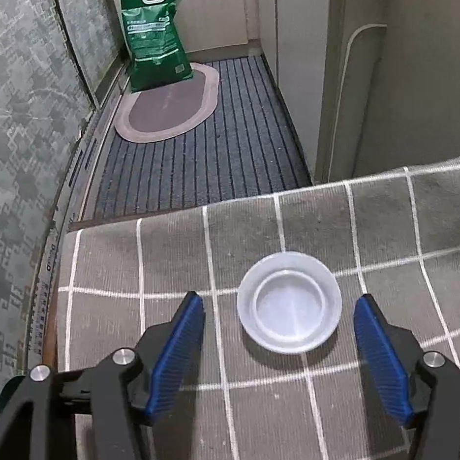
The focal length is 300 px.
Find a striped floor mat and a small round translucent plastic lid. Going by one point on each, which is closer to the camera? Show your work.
Striped floor mat: at (204, 141), depth ~ 87.0 cm
Small round translucent plastic lid: at (288, 309), depth ~ 11.9 cm
Comparison: 11.9 < 87.0
Closer: small round translucent plastic lid
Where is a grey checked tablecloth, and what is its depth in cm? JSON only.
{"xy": [450, 240], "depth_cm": 13.1}
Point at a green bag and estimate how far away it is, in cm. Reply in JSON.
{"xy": [155, 38], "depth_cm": 95.2}
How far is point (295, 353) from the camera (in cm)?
11.2
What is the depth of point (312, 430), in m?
0.09
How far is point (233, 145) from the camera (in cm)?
85.5
